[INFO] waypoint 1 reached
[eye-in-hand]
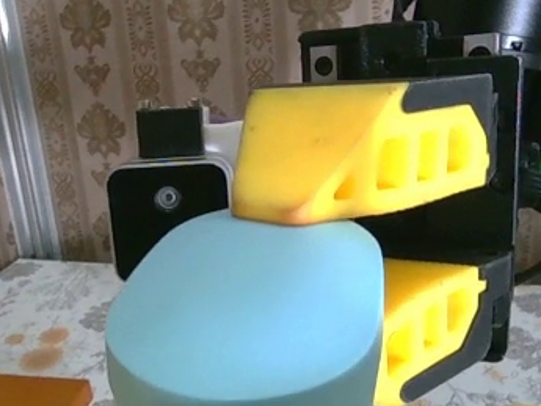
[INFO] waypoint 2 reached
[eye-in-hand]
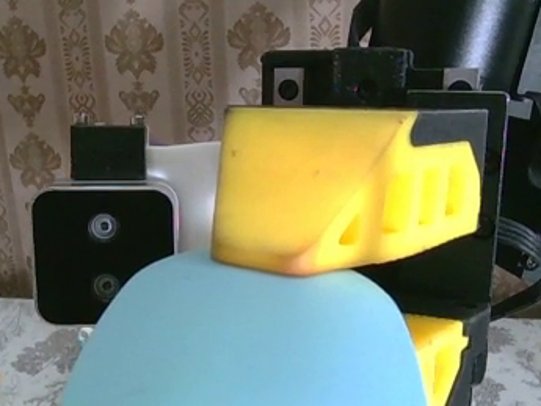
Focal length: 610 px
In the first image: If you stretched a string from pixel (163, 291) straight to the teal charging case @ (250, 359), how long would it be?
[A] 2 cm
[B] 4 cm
A
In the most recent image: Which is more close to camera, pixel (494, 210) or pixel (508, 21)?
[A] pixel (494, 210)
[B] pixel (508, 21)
A
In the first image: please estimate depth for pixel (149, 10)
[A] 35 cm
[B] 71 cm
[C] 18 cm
B
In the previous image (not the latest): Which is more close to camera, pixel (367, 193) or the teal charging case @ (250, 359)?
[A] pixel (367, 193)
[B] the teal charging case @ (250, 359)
B
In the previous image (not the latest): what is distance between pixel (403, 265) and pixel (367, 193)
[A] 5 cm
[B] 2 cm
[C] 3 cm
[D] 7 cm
A
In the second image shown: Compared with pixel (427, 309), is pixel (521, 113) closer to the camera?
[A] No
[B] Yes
A
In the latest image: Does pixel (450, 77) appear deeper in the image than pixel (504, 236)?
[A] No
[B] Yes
A
